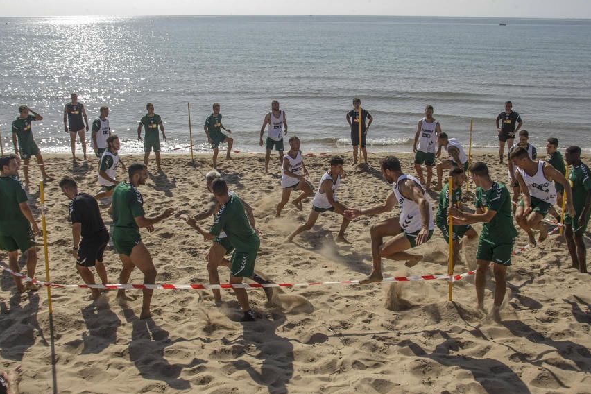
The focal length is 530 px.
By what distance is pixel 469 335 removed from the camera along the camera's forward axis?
19.5ft

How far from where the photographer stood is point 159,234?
920 centimetres

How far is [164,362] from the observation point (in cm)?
545

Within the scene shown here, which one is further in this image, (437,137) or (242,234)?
(437,137)

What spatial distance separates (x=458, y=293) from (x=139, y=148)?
1506 centimetres

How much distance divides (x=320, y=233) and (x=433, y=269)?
226cm

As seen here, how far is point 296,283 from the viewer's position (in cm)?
735

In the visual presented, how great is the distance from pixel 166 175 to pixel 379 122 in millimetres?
13650

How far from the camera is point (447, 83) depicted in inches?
1415

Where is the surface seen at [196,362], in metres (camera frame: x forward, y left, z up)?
(5.47, 1.01, -1.68)

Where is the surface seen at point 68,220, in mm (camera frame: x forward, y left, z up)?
(9924, 4197, -441)

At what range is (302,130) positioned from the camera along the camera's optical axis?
23.1 meters

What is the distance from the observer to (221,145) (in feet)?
66.2

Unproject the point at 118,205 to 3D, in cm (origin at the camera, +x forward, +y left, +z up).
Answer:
(623, 205, -10)

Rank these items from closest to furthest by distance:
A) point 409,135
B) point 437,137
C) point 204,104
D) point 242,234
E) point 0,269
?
point 242,234
point 0,269
point 437,137
point 409,135
point 204,104

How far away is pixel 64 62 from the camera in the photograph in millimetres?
59094

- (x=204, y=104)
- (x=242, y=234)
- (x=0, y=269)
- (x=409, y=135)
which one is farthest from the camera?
(x=204, y=104)

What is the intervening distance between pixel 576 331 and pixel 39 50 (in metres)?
82.8

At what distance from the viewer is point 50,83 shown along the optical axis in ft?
132

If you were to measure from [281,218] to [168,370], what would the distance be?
499 cm

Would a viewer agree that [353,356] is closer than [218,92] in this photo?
Yes

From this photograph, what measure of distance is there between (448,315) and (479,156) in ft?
35.4

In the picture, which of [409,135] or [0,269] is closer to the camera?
[0,269]
